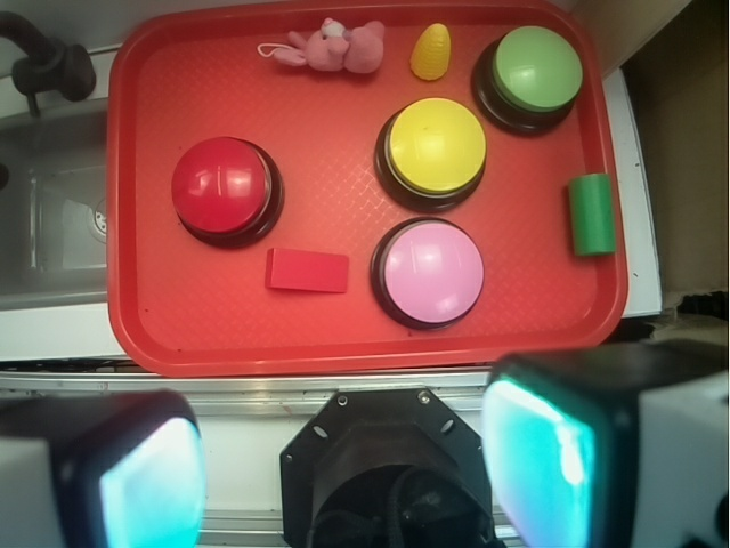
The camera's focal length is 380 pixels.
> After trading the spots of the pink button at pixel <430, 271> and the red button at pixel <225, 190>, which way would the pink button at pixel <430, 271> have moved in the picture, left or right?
left
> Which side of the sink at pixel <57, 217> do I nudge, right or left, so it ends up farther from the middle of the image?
right
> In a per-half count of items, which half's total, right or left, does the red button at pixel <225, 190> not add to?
right
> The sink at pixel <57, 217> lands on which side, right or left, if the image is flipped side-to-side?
right
